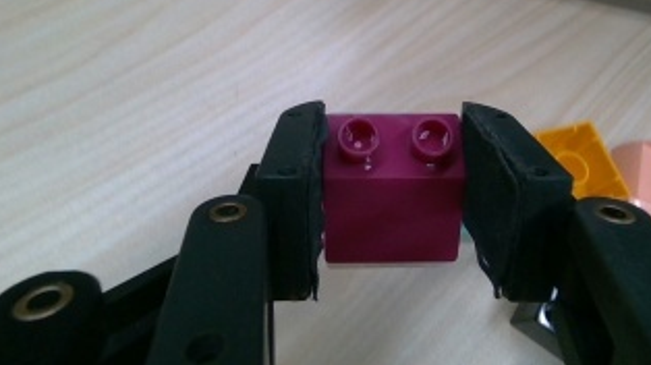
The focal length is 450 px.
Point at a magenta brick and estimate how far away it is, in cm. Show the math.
Pixel: (392, 154)
Opposite edges: (393, 115), (393, 262)
Size in pixels = 262 - 115 = 147 px
True size: about 3.6 cm
Distance from the camera = focal length * true size / size in pixels = 450 * 3.6 / 147 = 11.0 cm
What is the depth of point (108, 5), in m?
0.203
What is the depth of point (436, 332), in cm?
15.2
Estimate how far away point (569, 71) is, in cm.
21.0
